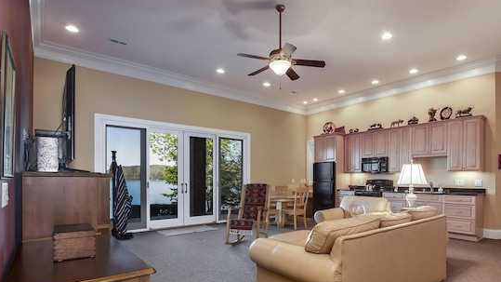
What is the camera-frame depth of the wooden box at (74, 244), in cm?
150.5
